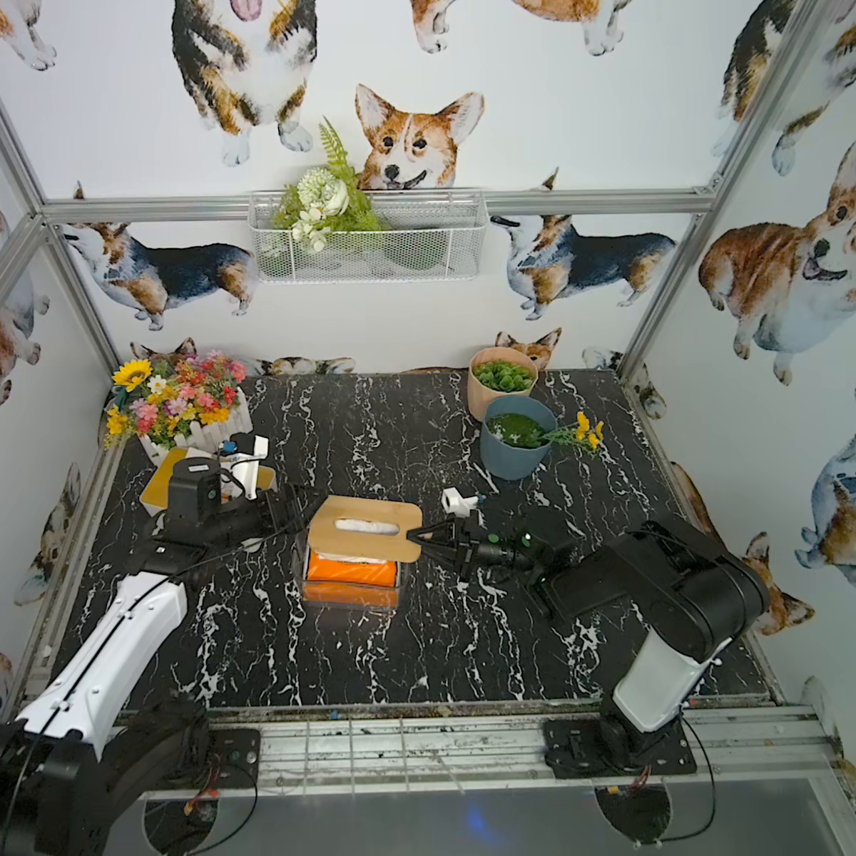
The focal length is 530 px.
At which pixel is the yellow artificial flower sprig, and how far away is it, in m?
(578, 434), 0.933 m
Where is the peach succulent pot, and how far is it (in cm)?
(492, 372), 106.9 cm
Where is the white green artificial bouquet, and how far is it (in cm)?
(323, 200), 80.1 cm
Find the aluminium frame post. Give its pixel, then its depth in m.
(713, 200), 0.935 m
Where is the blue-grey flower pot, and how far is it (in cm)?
(513, 441), 103.1 cm
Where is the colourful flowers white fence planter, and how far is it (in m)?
(182, 398), 0.963 m
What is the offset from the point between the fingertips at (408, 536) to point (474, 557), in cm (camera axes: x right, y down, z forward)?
9.1, 2.0, -4.4
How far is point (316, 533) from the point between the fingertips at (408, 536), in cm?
14.0
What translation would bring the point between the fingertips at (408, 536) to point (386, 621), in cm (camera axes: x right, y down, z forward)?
-3.0, 15.5, 6.9
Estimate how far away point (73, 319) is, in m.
1.09
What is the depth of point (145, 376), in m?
0.96
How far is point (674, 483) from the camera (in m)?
1.11
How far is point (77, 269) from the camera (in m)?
1.04
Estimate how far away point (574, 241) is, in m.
1.03
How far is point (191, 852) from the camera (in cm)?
68.9
